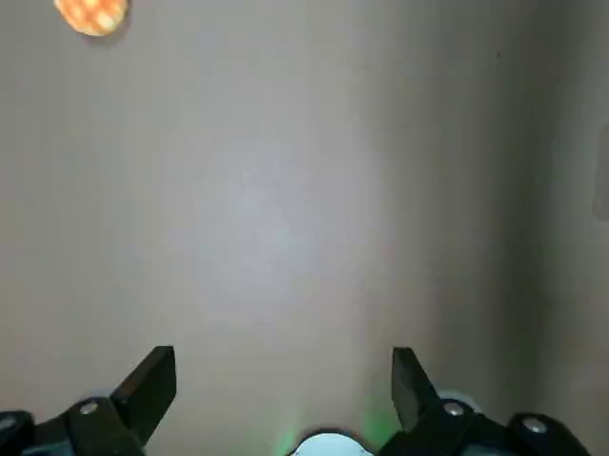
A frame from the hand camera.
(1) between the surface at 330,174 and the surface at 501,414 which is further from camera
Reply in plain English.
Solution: The surface at 501,414 is further.
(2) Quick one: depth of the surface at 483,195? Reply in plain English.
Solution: It's about 0.561 metres away.
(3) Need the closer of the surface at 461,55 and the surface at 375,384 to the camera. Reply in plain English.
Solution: Pretty sure it's the surface at 461,55.
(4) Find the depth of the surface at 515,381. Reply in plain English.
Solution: The depth is 0.650 metres.
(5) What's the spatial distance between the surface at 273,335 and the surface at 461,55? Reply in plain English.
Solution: Straight line: 0.530 metres.
